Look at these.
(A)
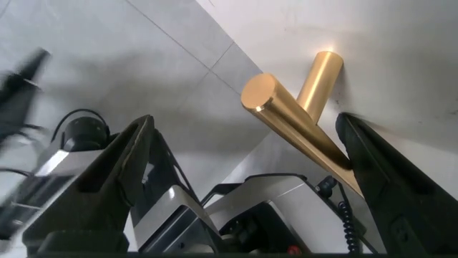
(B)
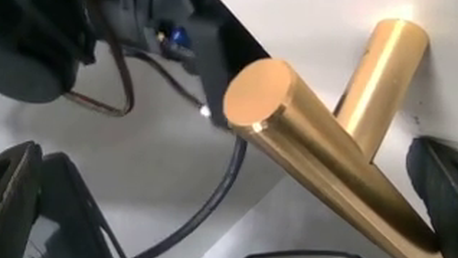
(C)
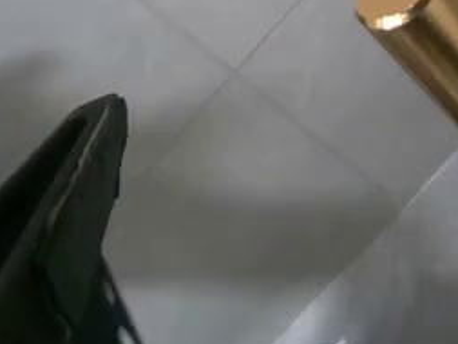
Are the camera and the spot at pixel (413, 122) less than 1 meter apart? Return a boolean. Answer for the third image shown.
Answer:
True
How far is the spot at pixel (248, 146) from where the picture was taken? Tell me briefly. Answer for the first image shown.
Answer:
Roughly 0.945 meters from the viewpoint.
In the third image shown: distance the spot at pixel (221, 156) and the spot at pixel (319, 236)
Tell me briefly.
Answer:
Just about 0.226 meters.
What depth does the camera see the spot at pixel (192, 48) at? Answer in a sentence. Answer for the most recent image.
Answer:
The depth is 0.651 meters.
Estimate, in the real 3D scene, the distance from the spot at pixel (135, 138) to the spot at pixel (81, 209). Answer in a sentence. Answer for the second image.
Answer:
I'd say 0.294 meters.
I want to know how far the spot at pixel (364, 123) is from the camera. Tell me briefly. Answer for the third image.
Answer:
Looks like 0.764 meters.
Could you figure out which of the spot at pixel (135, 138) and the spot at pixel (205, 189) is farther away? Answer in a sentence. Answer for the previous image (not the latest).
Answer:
The spot at pixel (205, 189) is the more distant one.
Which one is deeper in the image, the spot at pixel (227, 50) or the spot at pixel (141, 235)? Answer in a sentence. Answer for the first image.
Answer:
The spot at pixel (227, 50) is further.
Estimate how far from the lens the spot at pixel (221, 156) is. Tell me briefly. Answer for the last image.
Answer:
Around 0.753 meters.
